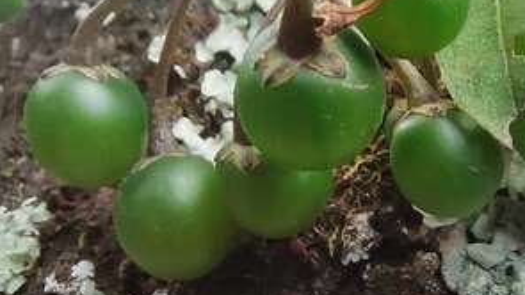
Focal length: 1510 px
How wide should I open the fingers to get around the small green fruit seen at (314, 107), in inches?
Roughly 0.5in.
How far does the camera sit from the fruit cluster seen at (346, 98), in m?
Roughly 0.124m.
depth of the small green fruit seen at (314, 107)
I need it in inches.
Roughly 4.8in.
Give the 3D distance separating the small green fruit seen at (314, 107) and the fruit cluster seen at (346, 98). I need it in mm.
Roughly 3mm.
